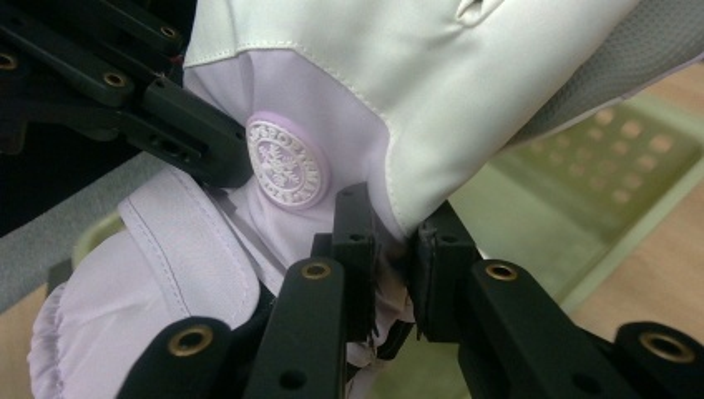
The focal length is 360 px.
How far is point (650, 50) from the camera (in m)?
0.069
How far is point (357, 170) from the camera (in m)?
0.089
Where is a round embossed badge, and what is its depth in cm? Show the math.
Position in the image: (289, 173)
Opposite edges: (251, 118), (312, 204)
Apparent span = √((312 − 251)² + (204 − 118)²) = 105 px
Actual span ≈ 2.8 cm
Depth = focal length × actual span ÷ apparent span = 360 × 2.8 ÷ 105 = 9.6 cm
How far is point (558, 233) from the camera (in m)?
0.240
